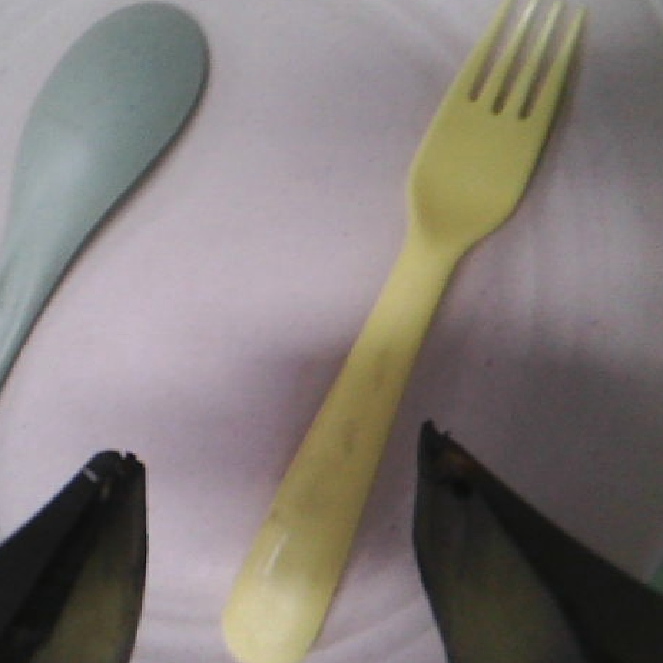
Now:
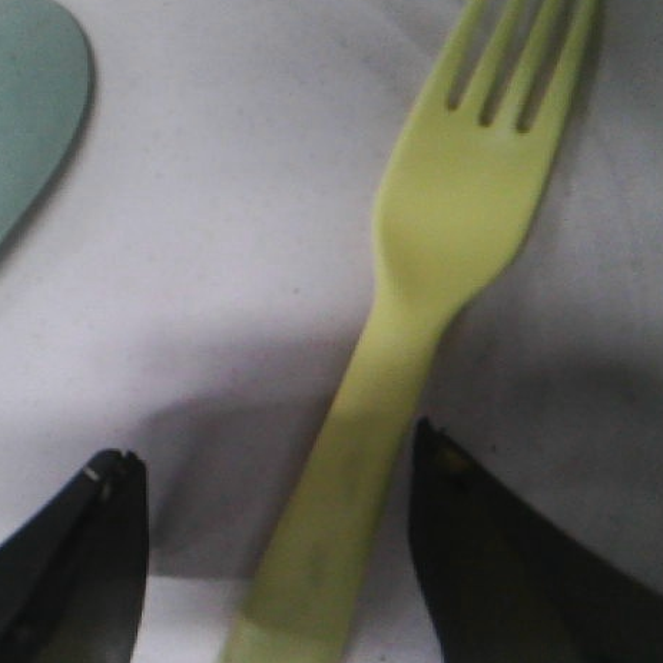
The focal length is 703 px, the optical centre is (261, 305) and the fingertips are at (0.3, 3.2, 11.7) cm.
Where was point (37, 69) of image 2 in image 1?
[170, 57]
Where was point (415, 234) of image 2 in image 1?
[439, 188]
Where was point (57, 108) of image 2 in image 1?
[181, 86]
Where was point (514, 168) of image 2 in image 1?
[516, 144]
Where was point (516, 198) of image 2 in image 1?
[516, 166]
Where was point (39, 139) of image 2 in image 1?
[167, 108]
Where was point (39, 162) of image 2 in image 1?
[165, 125]
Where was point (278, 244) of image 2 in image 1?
[334, 197]
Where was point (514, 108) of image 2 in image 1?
[518, 101]
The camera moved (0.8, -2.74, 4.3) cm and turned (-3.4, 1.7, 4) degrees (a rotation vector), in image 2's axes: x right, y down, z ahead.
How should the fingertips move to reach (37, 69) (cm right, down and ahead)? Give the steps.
In image 1: (170, 57)
Lens distortion: small
Corrected for the turn = (170, 57) rotated by (3.4, -1.7, -4) degrees = (127, 16)
Parallax in x = 127 - 37 = 90 px
Pixels from centre = 127 - 261 = -134 px
Depth = (focal length * move right - pixels from centre * move ahead) / parallax = (703 * 0.8 - (-134) * 4.3) / 90 = (562.4 - (-576.2)) / 90 = 1138.6 / 90 = 12.7 cm
Right of the camera = (x - centre x) * depth / focal length = (37 - 261) * 12.7 / 703 = -4.0 cm
Down from the camera = (y - centre y) * depth / focal length = (69 - 305) * 12.7 / 703 = -4.3 cm
Offset = (right, down, depth) - fingertips = (-4.0, -4.3, 12.7) - (0.3, 3.2, 11.7) = (-4.3, -7.5, 1.0) cm
Would the fingertips close on that exact spot? no
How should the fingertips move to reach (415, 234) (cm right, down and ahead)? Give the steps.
In image 1: (439, 188)
Lens distortion: small
Corrected for the turn = (439, 188) rotated by (3.4, -1.7, -4) degrees = (409, 134)
Parallax in y = 134 - 234 = -100 px
Pixels from centre = 134 - 305 = -171 px
Depth = (focal length * move down - pixels from centre * move ahead) / parallax = (703 * (-2.74) - (-171) * 4.3) / (-100) = (-1926.22 - (-735.3)) / (-100) = -1190.92 / (-100) = 11.9 cm
Right of the camera = (x - centre x) * depth / focal length = (415 - 261) * 11.9 / 703 = 2.6 cm
Down from the camera = (y - centre y) * depth / focal length = (234 - 305) * 11.9 / 703 = -1.2 cm
Offset = (right, down, depth) - fingertips = (2.6, -1.2, 11.9) - (0.3, 3.2, 11.7) = (2.3, -4.4, 0.2) cm
Would the fingertips close on that exact spot? no
